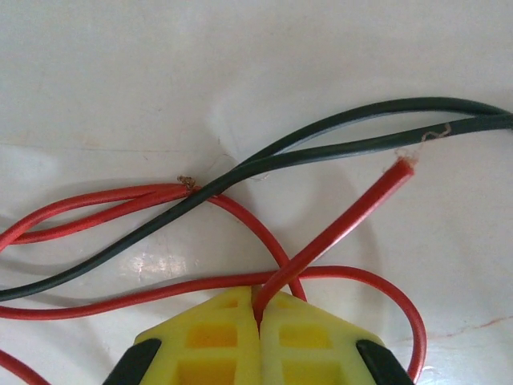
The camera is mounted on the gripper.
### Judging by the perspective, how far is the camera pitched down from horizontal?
74°

